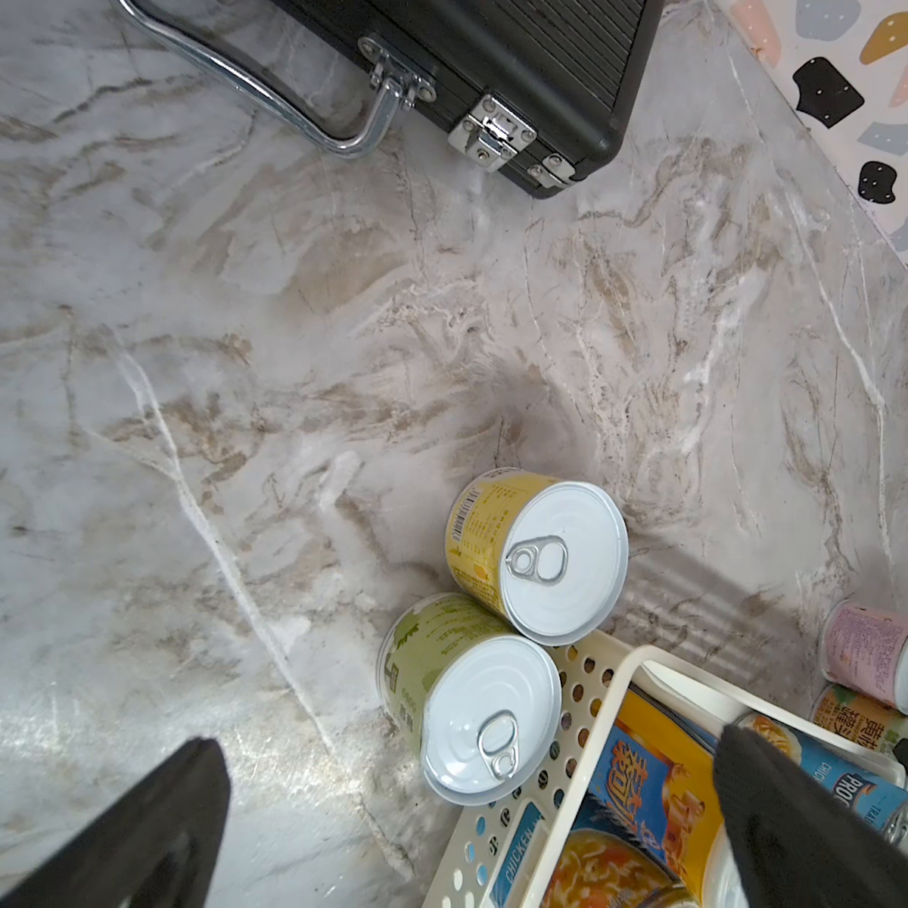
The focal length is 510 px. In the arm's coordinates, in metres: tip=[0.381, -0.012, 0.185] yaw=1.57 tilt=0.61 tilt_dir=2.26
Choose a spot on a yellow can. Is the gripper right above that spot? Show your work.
Yellow can: pixel (533, 531)
Going straight down, the gripper lands at: (303, 553)
Offset right in the image ≈ 0.092 m
Offset up in the image ≈ 0.011 m
Image right, in the arm's axes = (cos(yaw), sin(yaw)) = (cos(1.57), sin(1.57)) = (0.001, 1.000)
Image up, in the arm's axes = (-sin(yaw), cos(yaw)) = (-1.000, 0.001)
Move = offset right * image right + offset up * image up = 0.092 * (0.001, 1.000) + 0.011 * (-1.000, 0.001) = (-0.011, 0.092) m
New position = tip + move = (0.381, -0.012) + (-0.011, 0.092) = (0.370, 0.080) m
Length of the move = sqrt((-0.011)^2 + 0.092^2) = 0.093 m
Lined up (within 0.02 m)? 0.093 >= 0.02, so no
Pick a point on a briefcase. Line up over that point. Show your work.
Briefcase: pixel (523, 73)
Going straight down, the gripper lands at: (303, 553)
Offset right in the image ≈ 0.081 m
Offset up in the image ≈ 0.189 m
Image right, in the arm's axes = (cos(yaw), sin(yaw)) = (cos(1.57), sin(1.57)) = (0.001, 1.000)
Image up, in the arm's axes = (-sin(yaw), cos(yaw)) = (-1.000, 0.001)
Move = offset right * image right + offset up * image up = 0.081 * (0.001, 1.000) + 0.189 * (-1.000, 0.001) = (-0.189, 0.081) m
New position = tip + move = (0.381, -0.012) + (-0.189, 0.081) = (0.192, 0.069) m
Length of the move = sqrt((-0.189)^2 + 0.081^2) = 0.206 m
Lined up before moving (within 0.02 m)? 0.206 >= 0.02, so no
